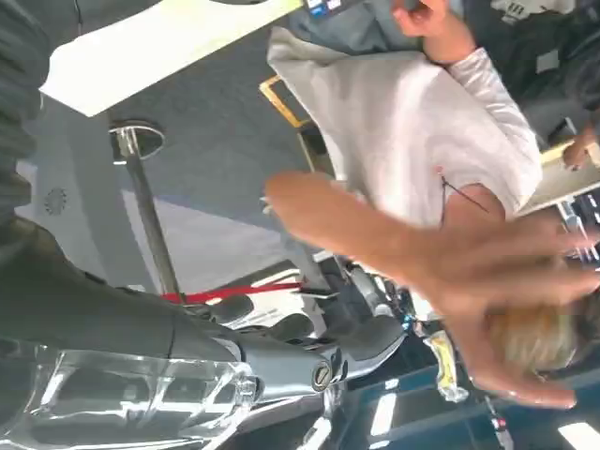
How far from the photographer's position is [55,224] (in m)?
1.074

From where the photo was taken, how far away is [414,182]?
821 mm

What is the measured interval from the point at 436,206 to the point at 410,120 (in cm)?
18.2

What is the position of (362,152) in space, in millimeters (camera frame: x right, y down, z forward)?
(131, -153, 853)

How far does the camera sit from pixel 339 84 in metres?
0.868

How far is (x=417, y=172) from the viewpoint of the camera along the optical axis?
821mm

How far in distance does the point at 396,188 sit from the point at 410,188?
1.11 inches

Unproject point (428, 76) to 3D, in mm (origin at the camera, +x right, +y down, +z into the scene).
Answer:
(259, -298, 810)

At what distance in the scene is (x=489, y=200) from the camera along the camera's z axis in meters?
0.774

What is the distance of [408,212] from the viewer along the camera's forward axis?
81.9 centimetres

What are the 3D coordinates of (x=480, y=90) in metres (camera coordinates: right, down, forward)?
(0.360, -0.269, 0.804)

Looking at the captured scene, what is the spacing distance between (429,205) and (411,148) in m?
0.122

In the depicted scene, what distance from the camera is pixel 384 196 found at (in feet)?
2.726

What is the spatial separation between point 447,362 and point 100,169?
133.2cm

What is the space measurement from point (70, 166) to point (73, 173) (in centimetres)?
2.6

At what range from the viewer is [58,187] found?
109.5 cm

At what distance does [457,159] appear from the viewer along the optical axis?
2.643 feet

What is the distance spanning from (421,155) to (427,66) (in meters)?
0.176
